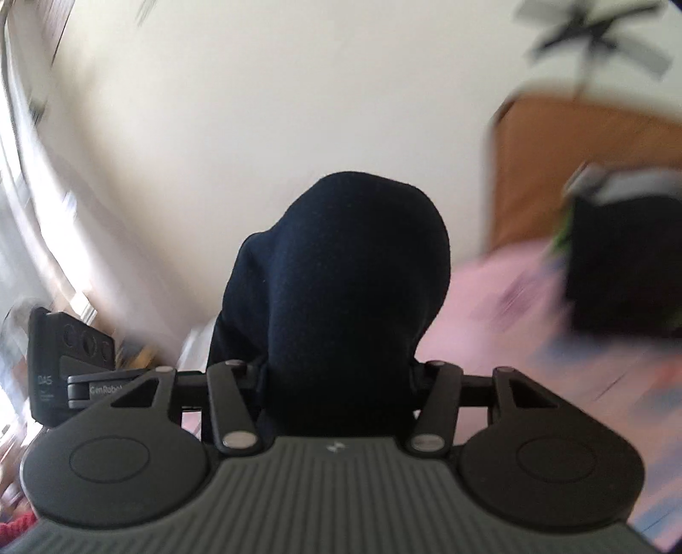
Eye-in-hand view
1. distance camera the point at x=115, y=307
84.1 cm
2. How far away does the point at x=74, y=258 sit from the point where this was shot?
86.4 cm
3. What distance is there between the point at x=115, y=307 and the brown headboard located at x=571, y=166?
114.4 cm
